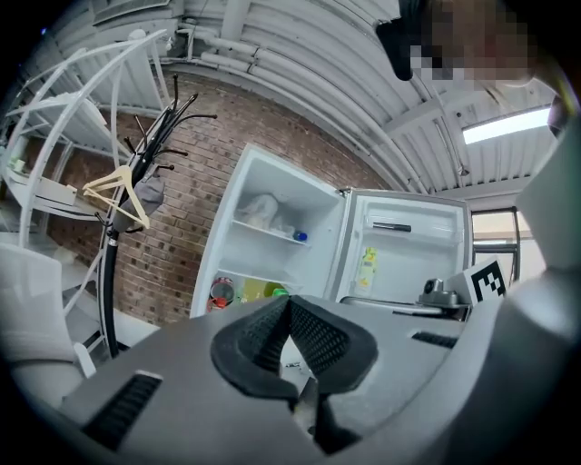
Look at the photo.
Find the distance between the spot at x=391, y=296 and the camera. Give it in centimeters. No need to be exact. 37 cm
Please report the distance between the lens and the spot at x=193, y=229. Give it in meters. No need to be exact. 0.81 m
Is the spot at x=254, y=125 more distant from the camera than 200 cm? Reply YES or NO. NO
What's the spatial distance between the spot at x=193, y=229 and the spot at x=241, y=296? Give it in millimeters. 572 mm
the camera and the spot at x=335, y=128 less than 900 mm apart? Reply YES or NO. NO
